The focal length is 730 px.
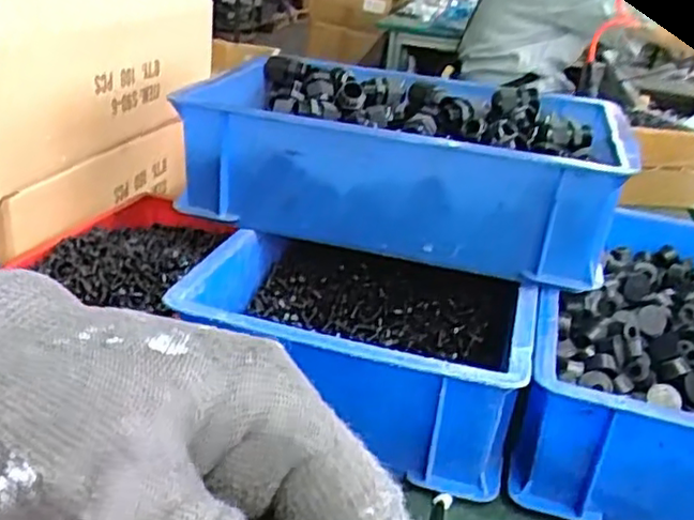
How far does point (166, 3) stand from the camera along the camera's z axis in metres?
0.647

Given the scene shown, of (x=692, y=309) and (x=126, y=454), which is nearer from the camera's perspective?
(x=126, y=454)

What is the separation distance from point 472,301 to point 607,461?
17.2cm

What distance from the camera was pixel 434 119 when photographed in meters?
0.565

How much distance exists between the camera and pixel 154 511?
127mm

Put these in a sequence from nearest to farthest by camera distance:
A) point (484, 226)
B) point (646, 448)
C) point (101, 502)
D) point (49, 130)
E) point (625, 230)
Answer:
point (101, 502), point (646, 448), point (484, 226), point (49, 130), point (625, 230)

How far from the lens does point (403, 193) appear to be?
45.2cm

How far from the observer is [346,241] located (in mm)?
473

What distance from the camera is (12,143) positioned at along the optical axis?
1.610ft

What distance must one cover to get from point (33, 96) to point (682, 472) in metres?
0.461

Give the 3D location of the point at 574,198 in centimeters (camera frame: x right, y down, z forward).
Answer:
(13.6, -3.7, 43.4)

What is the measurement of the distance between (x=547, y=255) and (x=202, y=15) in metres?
0.444

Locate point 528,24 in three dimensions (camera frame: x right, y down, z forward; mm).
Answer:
(476, -619, 1907)

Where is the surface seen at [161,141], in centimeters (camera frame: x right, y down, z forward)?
(-17.0, -10.8, 66.7)

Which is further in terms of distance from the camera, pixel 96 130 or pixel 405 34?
pixel 405 34

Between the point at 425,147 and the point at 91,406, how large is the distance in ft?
1.070

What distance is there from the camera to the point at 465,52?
1961 mm

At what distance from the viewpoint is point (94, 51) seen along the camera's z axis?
0.541 metres

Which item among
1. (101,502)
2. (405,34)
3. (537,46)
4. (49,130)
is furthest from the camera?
(405,34)

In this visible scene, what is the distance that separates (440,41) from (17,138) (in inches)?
88.96

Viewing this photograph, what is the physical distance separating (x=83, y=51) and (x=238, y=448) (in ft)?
1.503

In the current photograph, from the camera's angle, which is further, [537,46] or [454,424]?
[537,46]

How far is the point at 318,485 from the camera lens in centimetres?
14.9
